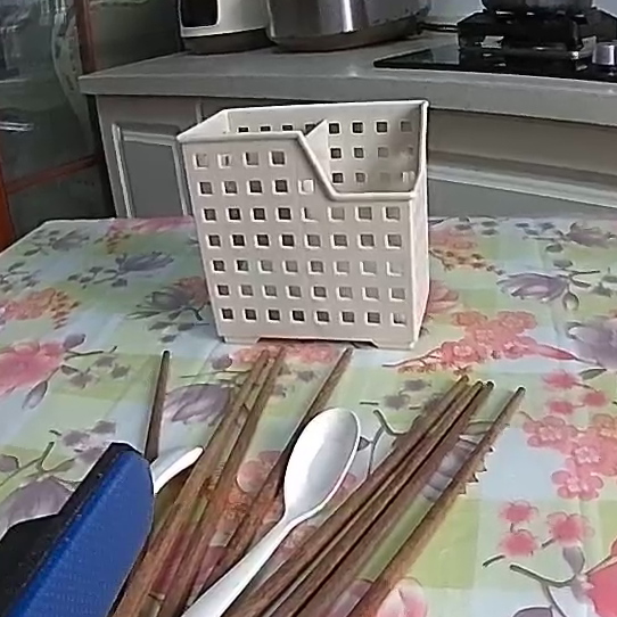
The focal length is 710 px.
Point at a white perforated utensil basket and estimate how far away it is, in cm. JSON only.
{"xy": [311, 198], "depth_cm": 42.1}
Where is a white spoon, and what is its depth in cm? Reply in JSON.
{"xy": [325, 450], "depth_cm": 34.7}
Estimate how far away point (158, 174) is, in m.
1.35
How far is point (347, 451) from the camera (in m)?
0.34
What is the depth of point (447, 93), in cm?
89.0
